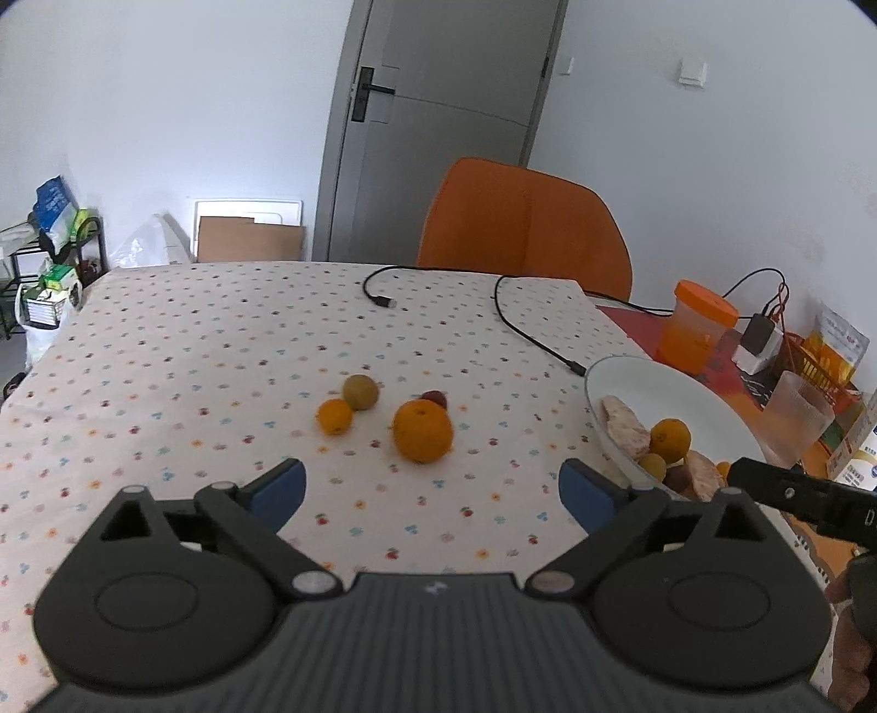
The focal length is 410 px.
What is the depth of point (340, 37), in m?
1.122
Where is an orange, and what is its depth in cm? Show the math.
Pixel: (421, 424)
Edge pixels: (410, 400), (434, 461)
Span in pixels = √((434 − 410)² + (461 − 400)²) = 66 px
Physical span ≈ 4.2 cm
Distance from the camera = focal length × physical span ÷ span in pixels = 410 × 4.2 ÷ 66 = 26.1 cm
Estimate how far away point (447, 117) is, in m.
1.417
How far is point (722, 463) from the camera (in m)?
0.286
